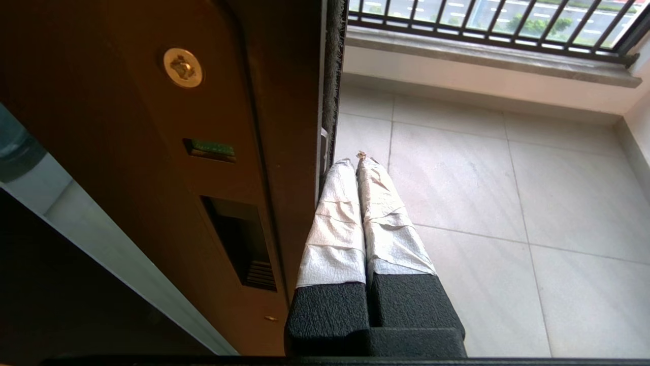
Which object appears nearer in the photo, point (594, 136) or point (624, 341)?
point (624, 341)

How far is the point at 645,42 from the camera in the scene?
1554 mm

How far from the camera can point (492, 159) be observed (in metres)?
1.610

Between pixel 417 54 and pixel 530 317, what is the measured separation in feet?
4.126

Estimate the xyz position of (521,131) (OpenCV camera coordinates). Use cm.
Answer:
(105.6, -31.0, 173.6)

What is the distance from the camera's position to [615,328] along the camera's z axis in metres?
1.172

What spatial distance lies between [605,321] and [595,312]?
0.037 metres

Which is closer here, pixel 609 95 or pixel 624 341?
pixel 624 341

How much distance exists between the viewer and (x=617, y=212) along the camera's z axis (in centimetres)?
146.9

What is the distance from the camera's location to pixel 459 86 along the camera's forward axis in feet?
5.791

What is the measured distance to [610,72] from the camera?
1597 millimetres

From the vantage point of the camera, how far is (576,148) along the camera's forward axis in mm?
1687

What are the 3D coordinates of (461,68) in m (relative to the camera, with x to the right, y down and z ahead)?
(0.707, -0.622, 1.676)

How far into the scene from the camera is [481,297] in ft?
3.966

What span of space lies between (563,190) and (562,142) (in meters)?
0.336

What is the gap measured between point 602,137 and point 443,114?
870mm

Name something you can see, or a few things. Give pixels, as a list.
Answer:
- door (152, 152)
